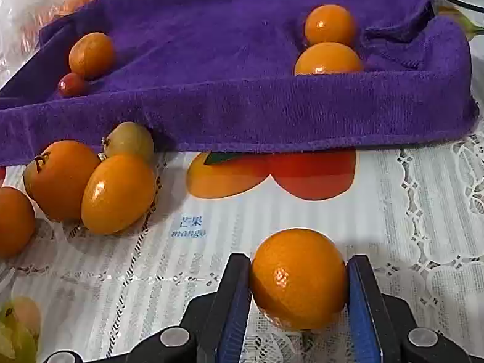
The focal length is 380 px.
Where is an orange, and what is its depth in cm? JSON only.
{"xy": [296, 271], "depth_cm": 10.5}
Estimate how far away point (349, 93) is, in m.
0.160
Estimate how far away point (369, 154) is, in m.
0.174
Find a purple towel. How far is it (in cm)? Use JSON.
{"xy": [210, 45], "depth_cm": 27.1}
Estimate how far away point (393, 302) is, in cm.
9.3
